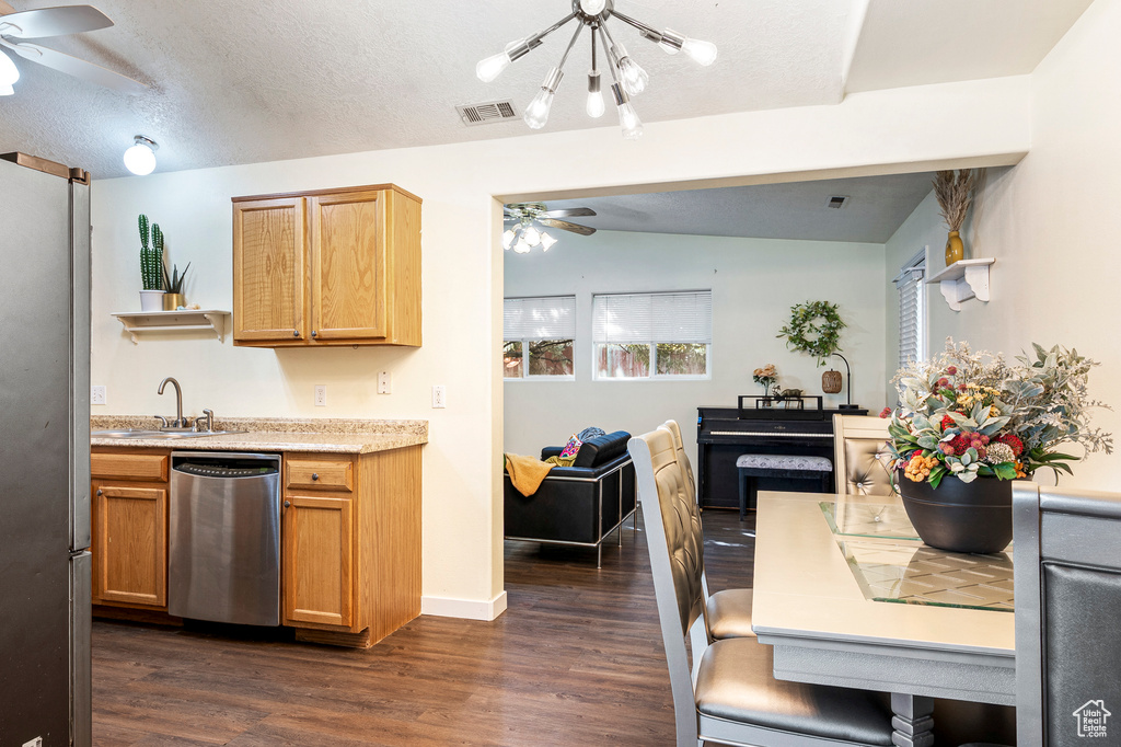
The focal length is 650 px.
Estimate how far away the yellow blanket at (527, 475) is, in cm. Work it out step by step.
Edge pixels: (504, 465), (555, 465)
Physical size ≈ 32.5 cm
Apparent size = 555 − 504 = 51 px
Distance from the camera = focal length × physical size / apparent size = 650 × 32.5 / 51 = 414.2 cm
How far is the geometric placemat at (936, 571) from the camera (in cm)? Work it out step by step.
Edge pixels: (849, 566), (1013, 580)
Physical size ≈ 33.3 cm
Apparent size = √((1013 − 849)² + (580 − 566)²) = 165 px
Distance from the camera = focal length × physical size / apparent size = 650 × 33.3 / 165 = 131.2 cm
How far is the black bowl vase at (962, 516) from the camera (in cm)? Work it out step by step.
Edge pixels: (905, 509), (1011, 517)
Physical size ≈ 24.1 cm
Apparent size = √((1011 − 905)² + (517 − 509)²) = 106 px
Distance from the camera = focal length × physical size / apparent size = 650 × 24.1 / 106 = 147.8 cm
